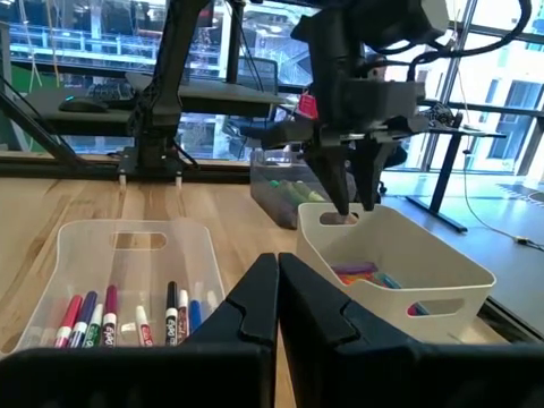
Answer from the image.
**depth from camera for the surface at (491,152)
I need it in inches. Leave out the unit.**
180.6

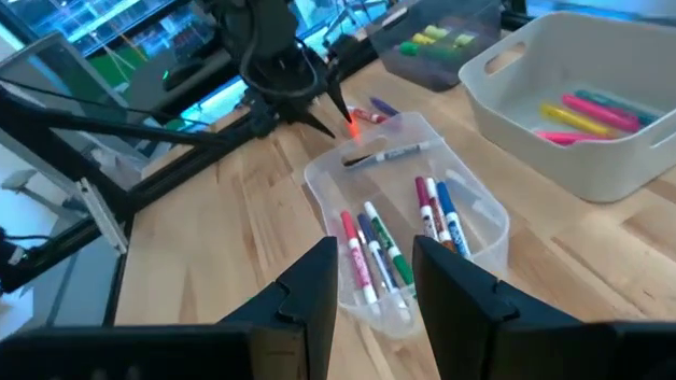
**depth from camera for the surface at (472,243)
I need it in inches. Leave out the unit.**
12.9

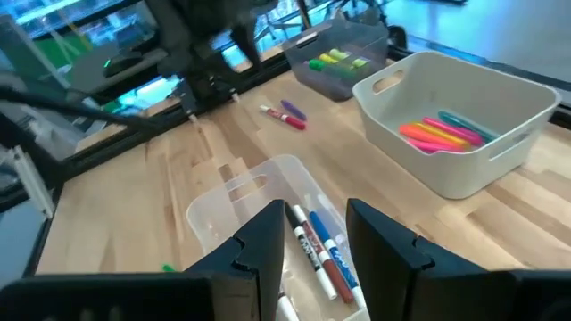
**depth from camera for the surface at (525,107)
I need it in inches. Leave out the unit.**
12.5

